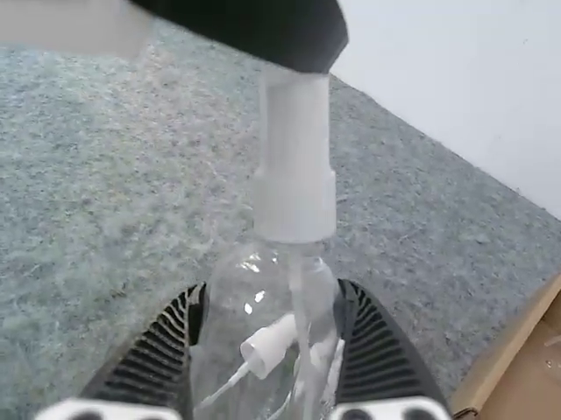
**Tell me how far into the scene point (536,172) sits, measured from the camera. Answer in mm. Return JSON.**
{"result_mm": 370}

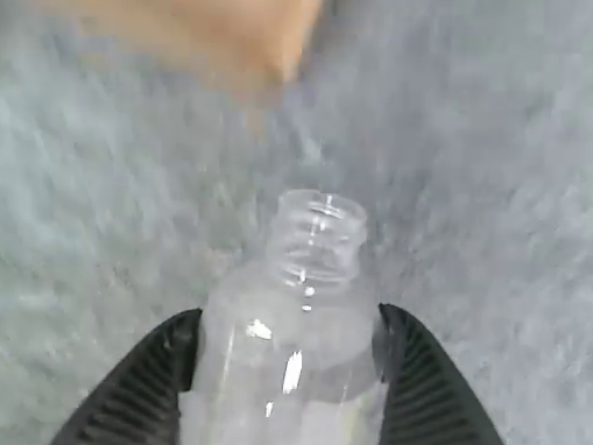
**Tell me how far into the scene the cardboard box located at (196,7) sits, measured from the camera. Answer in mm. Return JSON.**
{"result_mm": 179}

